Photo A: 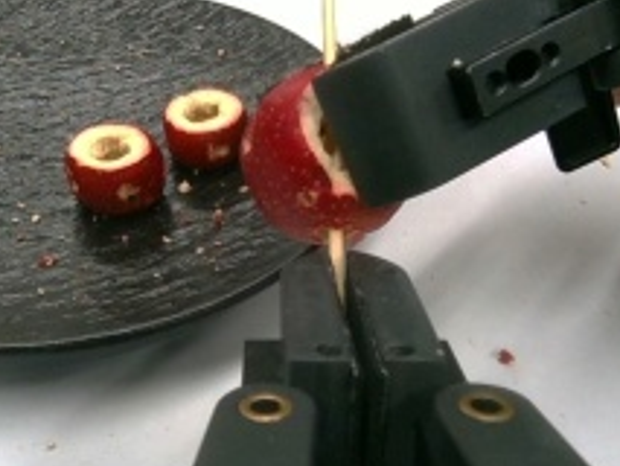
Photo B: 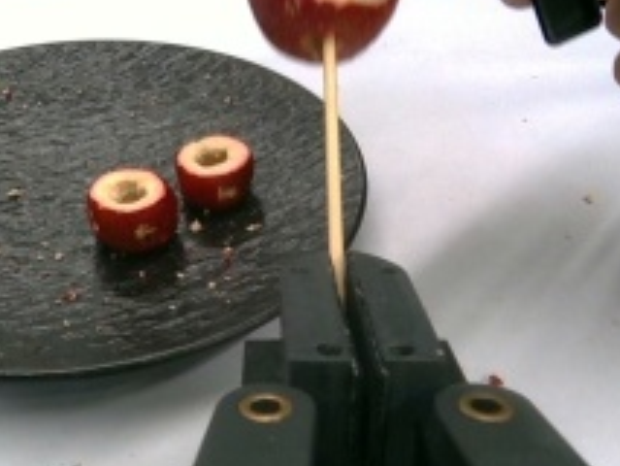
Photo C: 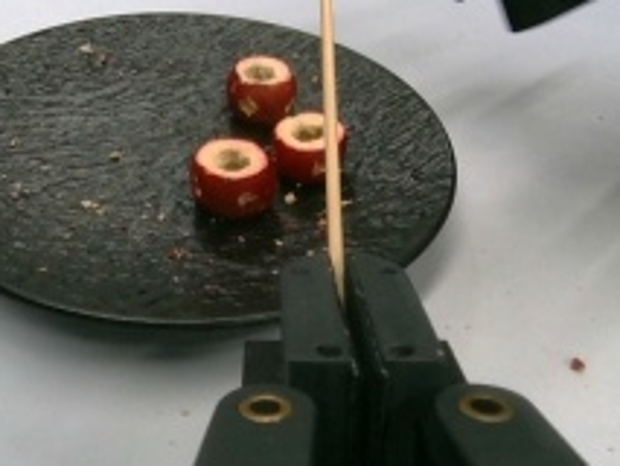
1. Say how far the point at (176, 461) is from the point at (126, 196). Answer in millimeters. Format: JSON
{"estimate_mm": 104}
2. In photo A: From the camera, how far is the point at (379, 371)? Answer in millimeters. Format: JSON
{"estimate_mm": 77}
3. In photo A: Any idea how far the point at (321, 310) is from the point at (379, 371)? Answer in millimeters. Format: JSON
{"estimate_mm": 16}
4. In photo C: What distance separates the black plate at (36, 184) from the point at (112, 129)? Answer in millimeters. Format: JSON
{"estimate_mm": 47}
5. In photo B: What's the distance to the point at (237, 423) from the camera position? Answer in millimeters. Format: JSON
{"estimate_mm": 68}
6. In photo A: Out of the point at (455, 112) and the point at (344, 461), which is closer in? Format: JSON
{"estimate": "point at (344, 461)"}
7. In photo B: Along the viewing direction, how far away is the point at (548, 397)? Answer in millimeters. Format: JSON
{"estimate_mm": 198}
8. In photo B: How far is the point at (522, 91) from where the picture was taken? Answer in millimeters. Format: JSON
{"estimate_mm": 363}
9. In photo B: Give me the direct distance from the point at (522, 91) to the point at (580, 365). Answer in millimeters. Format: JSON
{"estimate_mm": 198}
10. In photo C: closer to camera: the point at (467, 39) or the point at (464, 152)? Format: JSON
{"estimate": "point at (464, 152)"}
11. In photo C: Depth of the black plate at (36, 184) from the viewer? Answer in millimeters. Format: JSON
{"estimate_mm": 225}
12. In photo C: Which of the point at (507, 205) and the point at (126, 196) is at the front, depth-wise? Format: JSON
{"estimate": "point at (126, 196)"}
